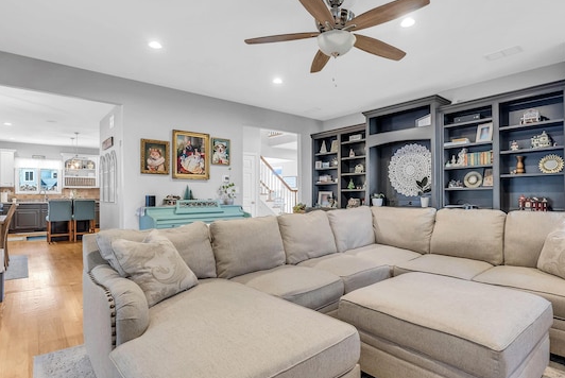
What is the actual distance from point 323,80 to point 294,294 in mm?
3319

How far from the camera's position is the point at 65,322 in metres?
2.90

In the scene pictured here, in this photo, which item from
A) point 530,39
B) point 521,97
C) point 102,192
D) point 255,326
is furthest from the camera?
point 102,192

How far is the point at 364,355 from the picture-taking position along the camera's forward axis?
1.78 meters

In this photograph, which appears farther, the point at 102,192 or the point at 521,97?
the point at 102,192

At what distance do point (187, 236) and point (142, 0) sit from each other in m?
1.96

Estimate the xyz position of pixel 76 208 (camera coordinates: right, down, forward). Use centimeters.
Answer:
(-474, 47, 780)

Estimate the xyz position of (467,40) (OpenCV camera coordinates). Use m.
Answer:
(1.93, -1.54, 3.25)

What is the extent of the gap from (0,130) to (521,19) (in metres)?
10.4

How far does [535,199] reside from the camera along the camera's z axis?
3919 millimetres

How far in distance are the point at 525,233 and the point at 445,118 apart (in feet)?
9.13

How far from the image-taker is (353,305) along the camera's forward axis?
1861 millimetres

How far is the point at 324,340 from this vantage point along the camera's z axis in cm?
132

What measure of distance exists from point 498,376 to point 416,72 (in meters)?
3.80

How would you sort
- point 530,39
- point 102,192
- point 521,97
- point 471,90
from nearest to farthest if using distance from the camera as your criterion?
point 530,39 → point 521,97 → point 471,90 → point 102,192

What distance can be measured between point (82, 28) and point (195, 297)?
2.89 meters

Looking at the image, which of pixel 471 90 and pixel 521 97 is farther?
pixel 471 90

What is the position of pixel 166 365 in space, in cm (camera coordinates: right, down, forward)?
(-40, 62, 114)

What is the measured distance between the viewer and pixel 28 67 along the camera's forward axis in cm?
395

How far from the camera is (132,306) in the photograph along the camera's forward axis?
56.4 inches

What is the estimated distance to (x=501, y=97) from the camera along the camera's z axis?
4078 mm

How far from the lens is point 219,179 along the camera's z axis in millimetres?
5469

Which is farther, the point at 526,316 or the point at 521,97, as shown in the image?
the point at 521,97
